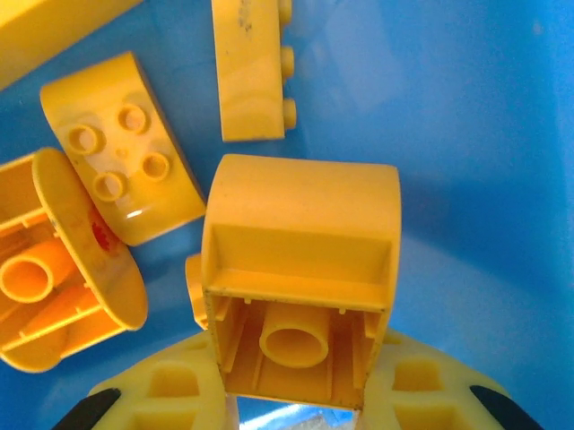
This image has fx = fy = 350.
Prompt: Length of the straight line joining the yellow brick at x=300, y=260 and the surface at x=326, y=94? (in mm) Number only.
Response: 94

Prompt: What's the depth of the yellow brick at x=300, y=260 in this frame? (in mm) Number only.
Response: 62

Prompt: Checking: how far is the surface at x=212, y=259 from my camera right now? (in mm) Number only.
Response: 61

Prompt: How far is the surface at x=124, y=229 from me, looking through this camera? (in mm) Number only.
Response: 119

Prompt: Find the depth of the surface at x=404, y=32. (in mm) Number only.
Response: 137

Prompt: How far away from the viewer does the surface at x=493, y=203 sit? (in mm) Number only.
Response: 157

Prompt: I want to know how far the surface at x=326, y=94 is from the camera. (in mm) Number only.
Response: 137

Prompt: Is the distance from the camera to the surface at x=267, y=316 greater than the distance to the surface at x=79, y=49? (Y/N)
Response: N

